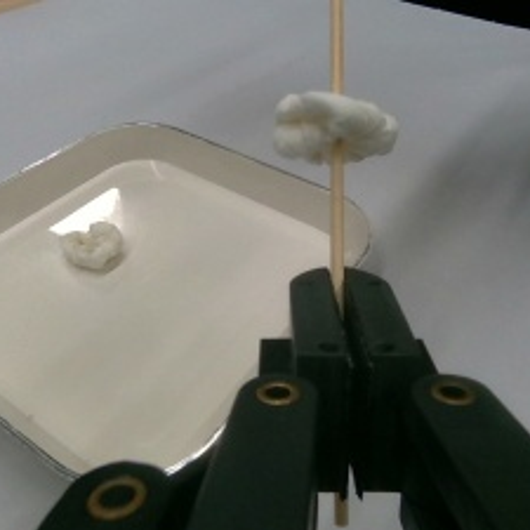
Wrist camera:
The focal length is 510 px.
What width must the gripper clear to close on the white marshmallow located at 93,246? Use centimeters.
2.2 centimeters

Taking depth into account, what's the distance between the white marshmallow located at 93,246 and the shallow white tray located at 104,359? Use centimeters.
5.0 centimeters

